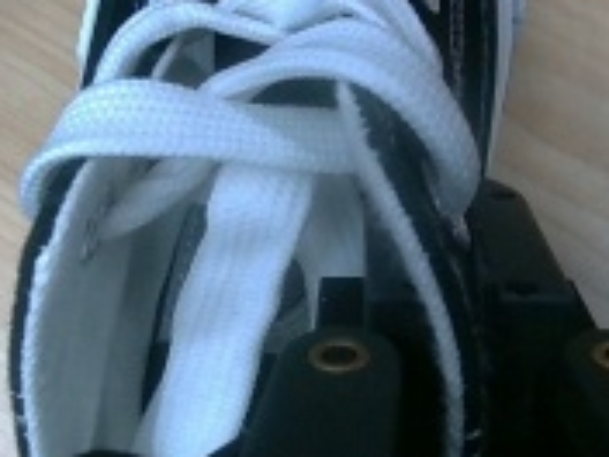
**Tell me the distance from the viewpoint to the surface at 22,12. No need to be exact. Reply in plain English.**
The surface at 22,12 sits about 23 centimeters away.

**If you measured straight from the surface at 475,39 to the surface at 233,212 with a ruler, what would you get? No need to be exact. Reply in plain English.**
roughly 6 centimeters

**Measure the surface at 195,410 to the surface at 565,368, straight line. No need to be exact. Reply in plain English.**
Around 4 centimeters, point to point.

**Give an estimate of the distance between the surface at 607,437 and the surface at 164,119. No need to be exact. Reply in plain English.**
About 6 centimeters.

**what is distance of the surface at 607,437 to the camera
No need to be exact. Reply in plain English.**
Depth: 6 centimeters.

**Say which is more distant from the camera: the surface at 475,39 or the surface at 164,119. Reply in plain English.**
The surface at 475,39.

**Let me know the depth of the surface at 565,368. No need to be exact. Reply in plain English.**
The camera is 7 centimeters from the surface at 565,368.

